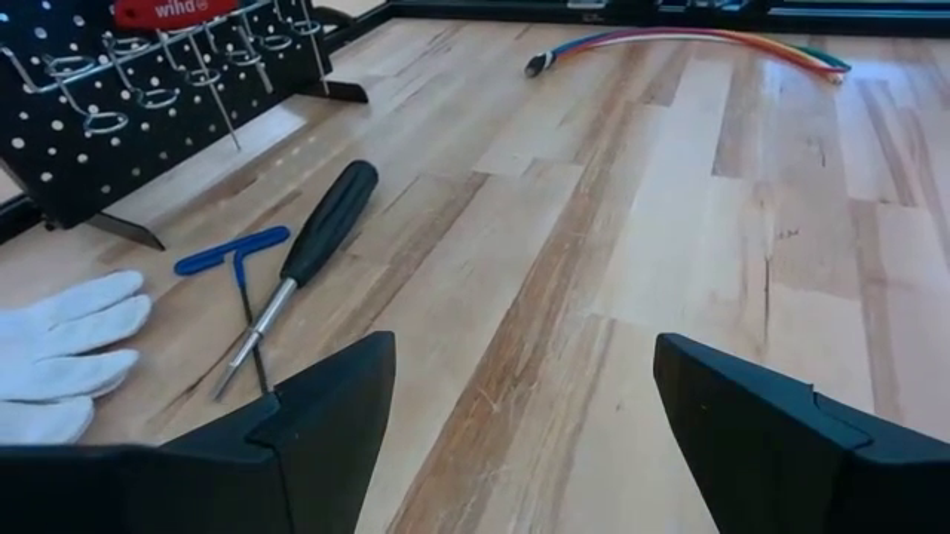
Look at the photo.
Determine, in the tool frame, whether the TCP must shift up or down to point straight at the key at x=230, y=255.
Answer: down
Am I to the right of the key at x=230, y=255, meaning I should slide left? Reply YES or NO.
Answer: YES.
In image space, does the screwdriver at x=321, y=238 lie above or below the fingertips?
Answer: Above.
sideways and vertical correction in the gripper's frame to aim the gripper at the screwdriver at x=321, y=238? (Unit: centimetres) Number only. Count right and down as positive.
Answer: -11.5, 3.1
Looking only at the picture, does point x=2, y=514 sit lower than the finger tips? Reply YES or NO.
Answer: YES.
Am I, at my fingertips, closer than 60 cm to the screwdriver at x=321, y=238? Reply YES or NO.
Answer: YES.
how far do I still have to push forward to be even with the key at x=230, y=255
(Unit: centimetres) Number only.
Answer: 22.8
